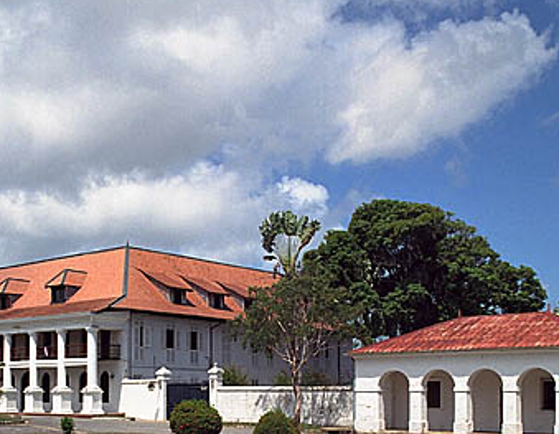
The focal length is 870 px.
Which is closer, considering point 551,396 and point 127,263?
point 551,396

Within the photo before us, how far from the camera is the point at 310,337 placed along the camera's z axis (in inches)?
1400

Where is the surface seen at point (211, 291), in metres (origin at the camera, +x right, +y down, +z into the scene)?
(-4.11, 4.53, 52.71)

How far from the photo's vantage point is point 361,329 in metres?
40.5

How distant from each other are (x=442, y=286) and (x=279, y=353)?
33.7ft

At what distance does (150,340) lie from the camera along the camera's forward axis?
154 feet

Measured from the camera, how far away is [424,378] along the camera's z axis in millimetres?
31193

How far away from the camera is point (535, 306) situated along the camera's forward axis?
44.0 meters

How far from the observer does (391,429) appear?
33268mm

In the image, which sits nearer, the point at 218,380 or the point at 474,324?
the point at 474,324

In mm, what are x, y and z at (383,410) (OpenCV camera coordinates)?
(3860, 7221, 32717)

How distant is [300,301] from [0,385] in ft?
82.7

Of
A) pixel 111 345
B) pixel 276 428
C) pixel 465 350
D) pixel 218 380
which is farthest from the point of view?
pixel 111 345

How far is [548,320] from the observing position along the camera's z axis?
98.5ft

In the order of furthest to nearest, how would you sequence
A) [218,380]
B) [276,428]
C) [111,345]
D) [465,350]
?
[111,345], [218,380], [465,350], [276,428]

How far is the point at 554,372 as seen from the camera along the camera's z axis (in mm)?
28264

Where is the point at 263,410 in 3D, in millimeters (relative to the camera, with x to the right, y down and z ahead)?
(-712, 8385, 37556)

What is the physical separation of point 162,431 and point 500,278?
18956mm

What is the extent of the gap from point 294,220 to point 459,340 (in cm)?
1841

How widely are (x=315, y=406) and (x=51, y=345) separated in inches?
808

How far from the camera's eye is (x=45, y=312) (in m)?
48.0

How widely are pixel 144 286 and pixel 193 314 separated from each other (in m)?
3.22
